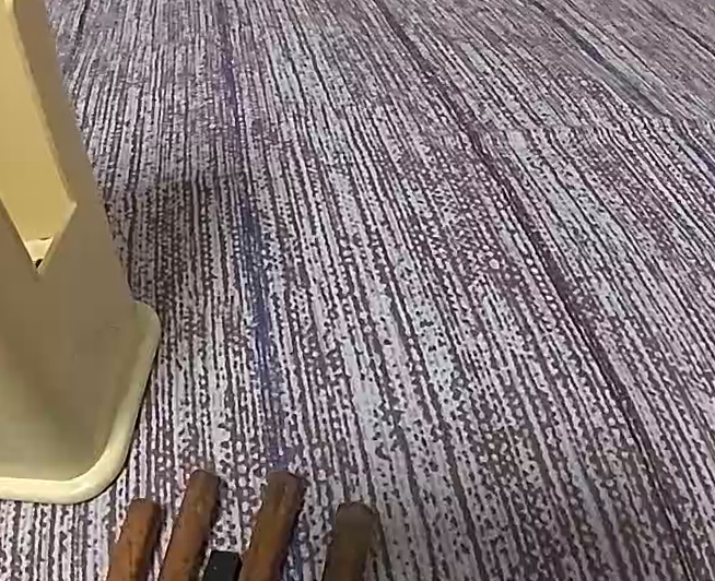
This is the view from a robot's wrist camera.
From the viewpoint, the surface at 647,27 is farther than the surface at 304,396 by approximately 16.2 cm.
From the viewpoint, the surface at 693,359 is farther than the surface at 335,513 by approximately 2.7 cm.
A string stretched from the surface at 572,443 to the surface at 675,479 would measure 2.6 cm.
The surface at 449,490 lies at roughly 14.0 cm from the camera.
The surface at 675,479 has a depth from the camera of 13.7 cm.
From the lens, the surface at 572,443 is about 14.6 cm away.
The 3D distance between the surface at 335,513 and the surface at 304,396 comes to 3.4 cm.
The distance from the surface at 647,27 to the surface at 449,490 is 29.8 cm.
